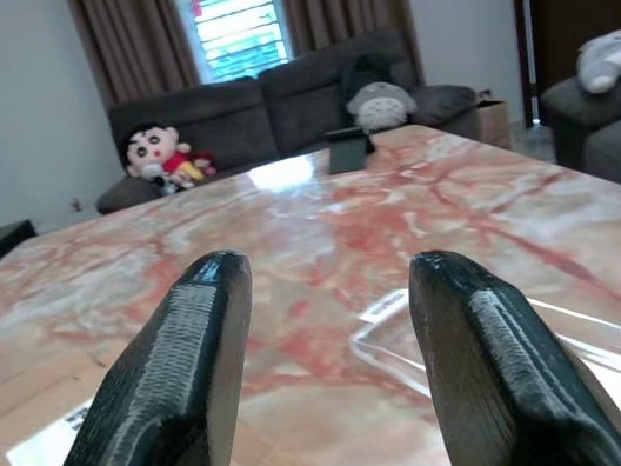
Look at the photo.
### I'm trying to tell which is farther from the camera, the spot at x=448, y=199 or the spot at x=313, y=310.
I'd go with the spot at x=448, y=199.

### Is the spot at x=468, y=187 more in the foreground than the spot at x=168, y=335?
no

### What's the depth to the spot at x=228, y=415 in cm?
7.2cm or so.

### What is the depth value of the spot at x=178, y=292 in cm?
7.3cm from the camera.

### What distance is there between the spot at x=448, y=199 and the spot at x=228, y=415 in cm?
Roughly 53.4cm.

